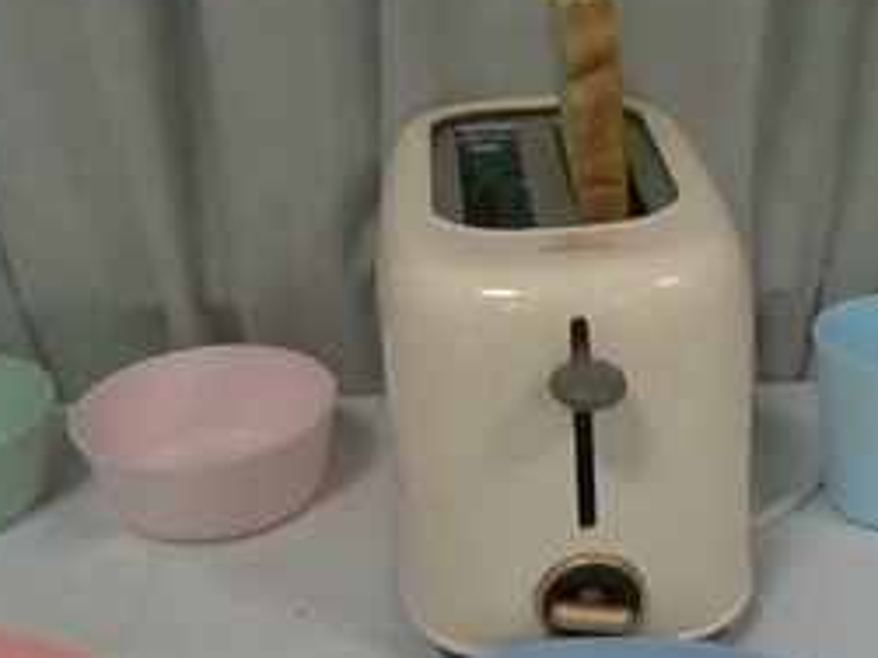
I'm wondering whether the toaster at (561, 351) is less wide than 5.7 cm. Yes or no?
=> No
